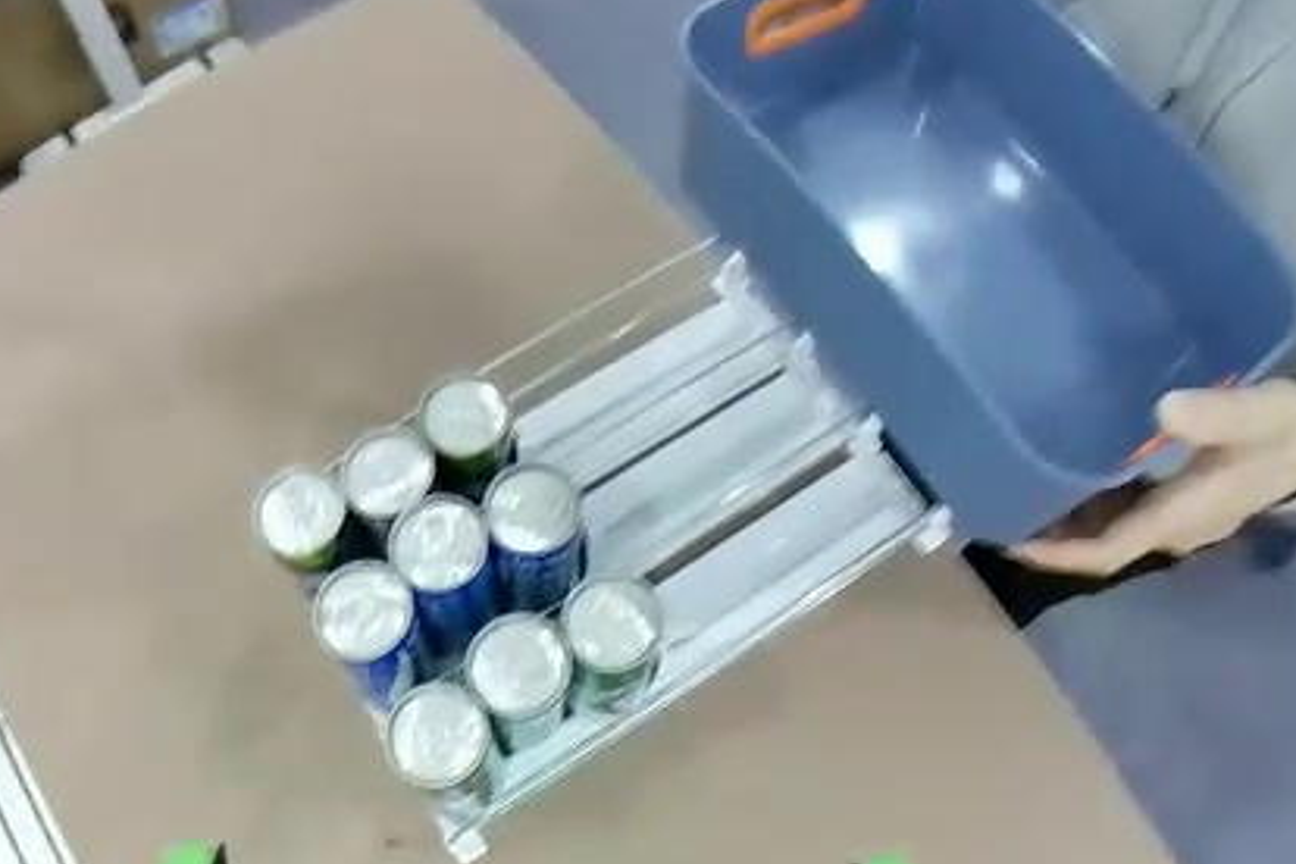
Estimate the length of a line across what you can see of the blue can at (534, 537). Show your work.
Actual size ≈ 4.7 cm
Edge pixels: (493, 545), (583, 529)
Size in pixels = sqrt((583 - 493)^2 + (545 - 529)^2) = 91 px
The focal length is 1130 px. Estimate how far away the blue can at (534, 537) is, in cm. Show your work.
Distance from the camera = focal length * actual size / size in pixels = 1130 * 4.7 / 91 = 58.4 cm
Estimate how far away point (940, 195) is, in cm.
54.4
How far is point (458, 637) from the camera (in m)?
0.644
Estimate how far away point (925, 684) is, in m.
0.690
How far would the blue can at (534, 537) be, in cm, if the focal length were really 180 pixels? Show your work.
Distance from the camera = focal length * actual size / size in pixels = 180 * 4.7 / 91 = 9.3 cm
